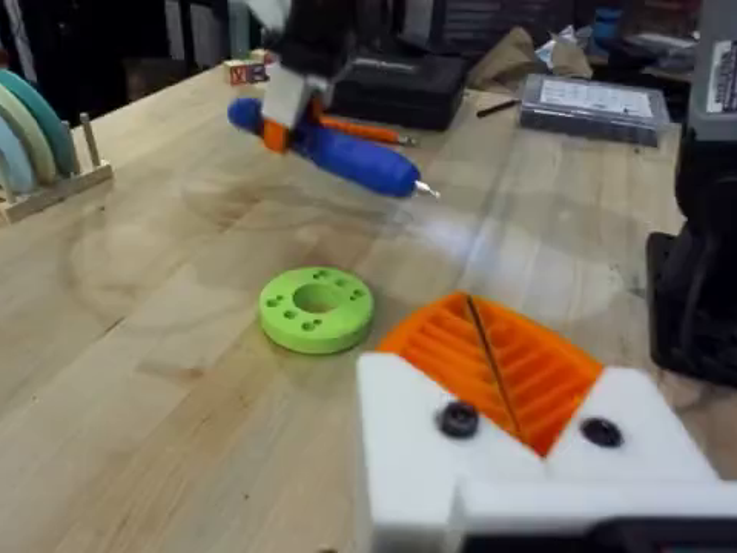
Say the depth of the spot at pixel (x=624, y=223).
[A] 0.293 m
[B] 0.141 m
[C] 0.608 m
[C]

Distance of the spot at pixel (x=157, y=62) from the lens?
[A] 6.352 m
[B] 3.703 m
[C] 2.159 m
[C]

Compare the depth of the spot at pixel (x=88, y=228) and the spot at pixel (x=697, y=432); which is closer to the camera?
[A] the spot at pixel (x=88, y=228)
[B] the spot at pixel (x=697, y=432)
[B]

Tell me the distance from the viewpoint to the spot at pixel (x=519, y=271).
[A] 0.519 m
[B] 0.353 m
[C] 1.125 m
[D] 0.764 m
[A]

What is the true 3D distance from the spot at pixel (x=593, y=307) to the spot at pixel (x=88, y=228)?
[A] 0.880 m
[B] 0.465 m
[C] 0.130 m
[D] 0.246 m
[B]

